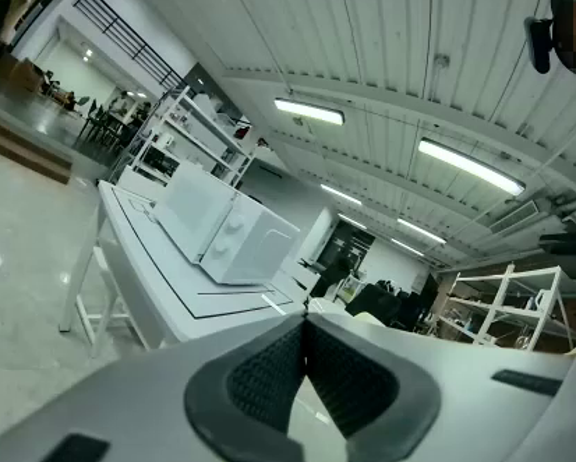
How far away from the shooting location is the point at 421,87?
61.64 inches

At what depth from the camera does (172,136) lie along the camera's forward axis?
279.7 cm

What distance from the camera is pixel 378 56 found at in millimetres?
1530

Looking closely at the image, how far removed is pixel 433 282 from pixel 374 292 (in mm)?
2721

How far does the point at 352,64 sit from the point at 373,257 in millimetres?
4560

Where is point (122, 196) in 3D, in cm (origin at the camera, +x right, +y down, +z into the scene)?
(-67.4, -13.1, 72.5)

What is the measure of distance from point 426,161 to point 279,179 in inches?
144.04

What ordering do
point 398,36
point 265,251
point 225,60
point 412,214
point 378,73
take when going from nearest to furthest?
1. point 265,251
2. point 398,36
3. point 378,73
4. point 225,60
5. point 412,214

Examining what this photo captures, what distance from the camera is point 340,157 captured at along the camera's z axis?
392.1 centimetres

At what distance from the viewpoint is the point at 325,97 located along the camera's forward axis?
2.562m

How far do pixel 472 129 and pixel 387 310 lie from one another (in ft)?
6.646

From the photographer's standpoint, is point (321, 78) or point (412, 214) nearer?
point (321, 78)

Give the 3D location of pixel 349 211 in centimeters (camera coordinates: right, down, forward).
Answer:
(157.9, -49.6, 522.0)

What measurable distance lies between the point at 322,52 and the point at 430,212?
3.720 meters

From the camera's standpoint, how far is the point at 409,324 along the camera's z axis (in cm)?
302.5

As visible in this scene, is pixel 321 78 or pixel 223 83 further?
pixel 223 83

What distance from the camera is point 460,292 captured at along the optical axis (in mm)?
3392

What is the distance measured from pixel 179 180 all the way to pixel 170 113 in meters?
2.763

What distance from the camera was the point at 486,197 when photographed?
2353 mm

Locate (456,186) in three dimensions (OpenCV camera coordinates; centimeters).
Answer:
(260.7, -66.6, 262.1)

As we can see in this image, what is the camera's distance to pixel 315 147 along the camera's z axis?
4165mm

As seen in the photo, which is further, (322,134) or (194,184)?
(322,134)

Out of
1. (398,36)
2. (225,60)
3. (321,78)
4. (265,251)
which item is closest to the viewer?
(265,251)
